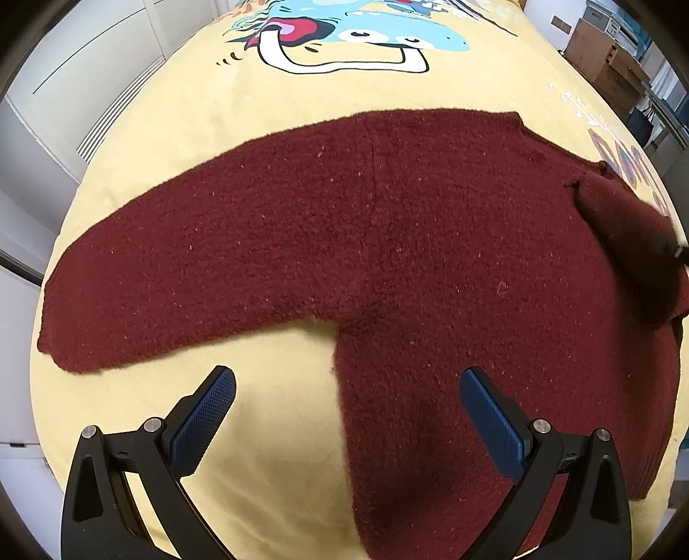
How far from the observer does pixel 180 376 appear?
0.155m

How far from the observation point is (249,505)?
0.129 metres

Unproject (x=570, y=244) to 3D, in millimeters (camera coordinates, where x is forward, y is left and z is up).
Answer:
(171, -201, 41)

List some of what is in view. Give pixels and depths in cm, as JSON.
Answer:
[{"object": "dark red knitted sweater", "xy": [409, 241], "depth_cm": 16.8}, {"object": "yellow printed bedspread", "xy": [258, 430], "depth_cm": 14.5}]

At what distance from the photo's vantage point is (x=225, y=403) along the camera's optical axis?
0.333ft

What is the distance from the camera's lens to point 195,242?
17.5cm

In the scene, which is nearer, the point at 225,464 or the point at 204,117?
the point at 225,464

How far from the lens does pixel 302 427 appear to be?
0.479 ft

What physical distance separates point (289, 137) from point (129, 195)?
189mm

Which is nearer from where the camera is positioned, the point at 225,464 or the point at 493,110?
the point at 225,464

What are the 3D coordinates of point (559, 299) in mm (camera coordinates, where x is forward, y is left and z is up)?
(159, -169, -7)

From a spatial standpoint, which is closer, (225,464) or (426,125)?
(225,464)

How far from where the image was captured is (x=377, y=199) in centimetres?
17.7

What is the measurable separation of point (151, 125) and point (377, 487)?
0.477 m

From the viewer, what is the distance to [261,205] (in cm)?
18.0

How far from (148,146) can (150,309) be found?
0.228 m

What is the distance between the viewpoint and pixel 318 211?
175mm

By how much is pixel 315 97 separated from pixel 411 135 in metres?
0.122
